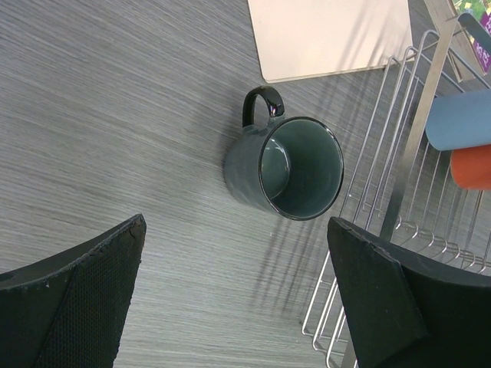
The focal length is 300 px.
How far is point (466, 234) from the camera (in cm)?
52.1
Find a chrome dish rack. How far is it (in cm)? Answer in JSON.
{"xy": [410, 202], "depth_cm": 45.2}
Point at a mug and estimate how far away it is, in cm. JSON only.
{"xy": [284, 169], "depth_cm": 34.3}
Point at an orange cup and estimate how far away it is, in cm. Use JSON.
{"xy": [469, 162], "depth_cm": 42.3}
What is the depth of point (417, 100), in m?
0.45
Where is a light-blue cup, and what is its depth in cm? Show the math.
Position in the image: (459, 118)
Endpoints: (456, 95), (463, 147)
Apparent size = √((463 - 456)² + (147 - 95)²) = 52 px
Real size ≈ 7.0 cm
Depth = focal length · real size / apparent size = 300 · 7.0 / 52 = 40.4 cm
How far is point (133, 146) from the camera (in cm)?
27.9
